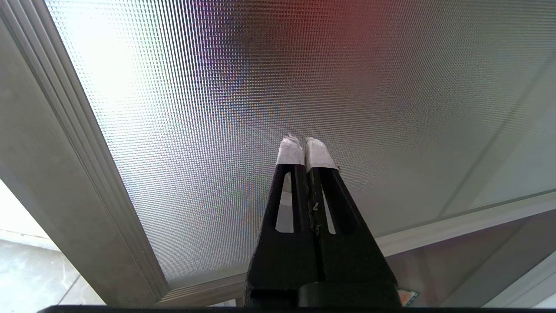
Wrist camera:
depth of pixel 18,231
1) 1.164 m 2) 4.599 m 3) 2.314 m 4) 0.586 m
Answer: 1
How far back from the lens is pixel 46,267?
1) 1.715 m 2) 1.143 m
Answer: 2
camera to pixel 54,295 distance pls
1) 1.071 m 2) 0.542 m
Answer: 1
